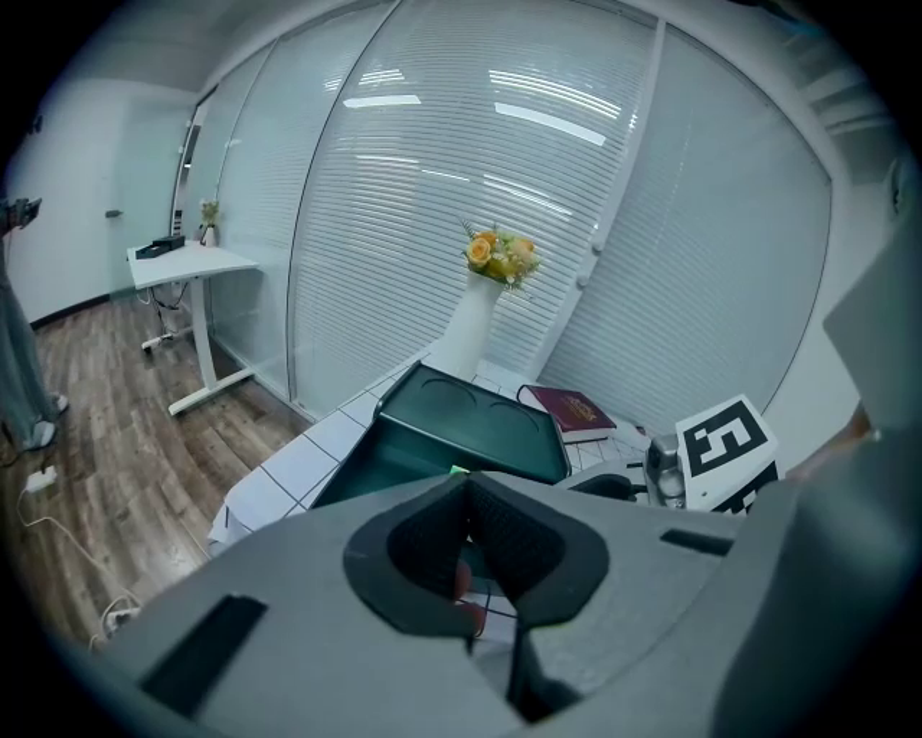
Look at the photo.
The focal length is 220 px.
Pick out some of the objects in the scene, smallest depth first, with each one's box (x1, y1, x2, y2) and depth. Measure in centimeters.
- dark green storage box: [314, 363, 569, 507], 25.4 cm
- yellow flower bouquet: [461, 221, 540, 290], 35.7 cm
- white vase: [426, 271, 504, 382], 42.4 cm
- dark red book: [522, 385, 617, 443], 44.1 cm

